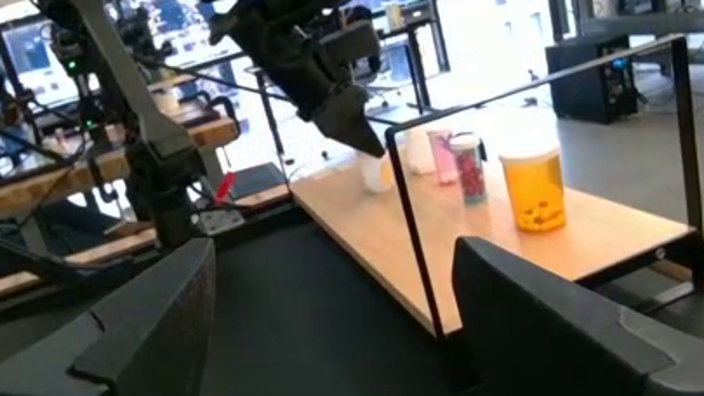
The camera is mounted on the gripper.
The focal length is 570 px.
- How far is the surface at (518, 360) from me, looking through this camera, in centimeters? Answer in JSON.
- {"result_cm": 8.6}
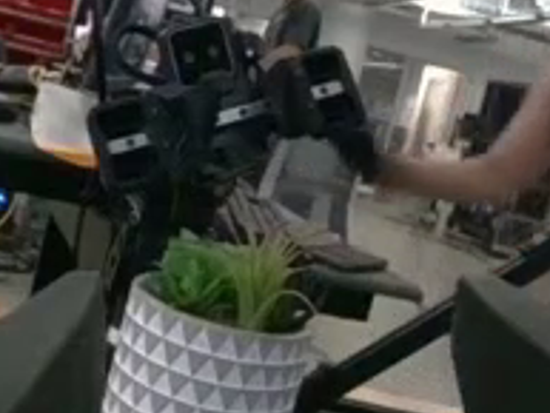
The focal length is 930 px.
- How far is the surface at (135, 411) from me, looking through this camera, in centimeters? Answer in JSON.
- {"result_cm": 51.0}
